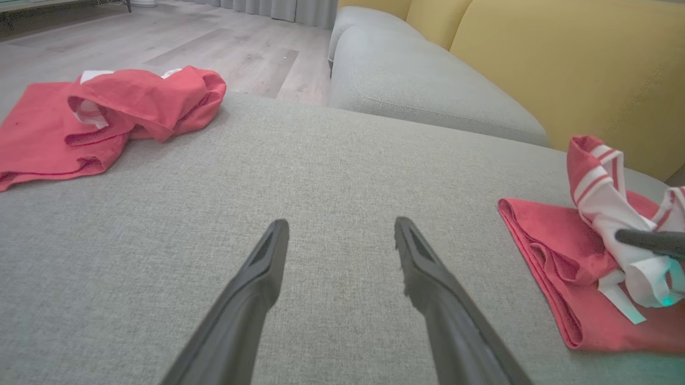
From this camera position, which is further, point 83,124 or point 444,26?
point 444,26

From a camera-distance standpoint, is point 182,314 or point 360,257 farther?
point 360,257

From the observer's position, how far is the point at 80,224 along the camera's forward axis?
18.5 centimetres

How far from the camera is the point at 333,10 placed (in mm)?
3301

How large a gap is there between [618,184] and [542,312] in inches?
5.10

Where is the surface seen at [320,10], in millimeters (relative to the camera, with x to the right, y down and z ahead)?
(-265, -2184, 3308)

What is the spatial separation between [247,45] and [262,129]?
2152mm

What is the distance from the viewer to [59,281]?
0.506ft

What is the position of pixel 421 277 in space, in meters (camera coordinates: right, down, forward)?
(0.022, 0.024, 0.077)

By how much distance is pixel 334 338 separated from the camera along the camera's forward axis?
0.161 m

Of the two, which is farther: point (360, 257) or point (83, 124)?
point (83, 124)

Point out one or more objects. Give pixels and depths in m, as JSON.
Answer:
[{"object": "garment", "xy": [548, 252], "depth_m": 0.225}]

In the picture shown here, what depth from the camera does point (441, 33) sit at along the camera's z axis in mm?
1610

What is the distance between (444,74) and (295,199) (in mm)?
775

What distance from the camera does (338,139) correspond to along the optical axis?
0.337 m

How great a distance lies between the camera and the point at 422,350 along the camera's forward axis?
0.165 m

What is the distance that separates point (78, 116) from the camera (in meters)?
0.229

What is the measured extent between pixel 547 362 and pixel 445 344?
0.175 m
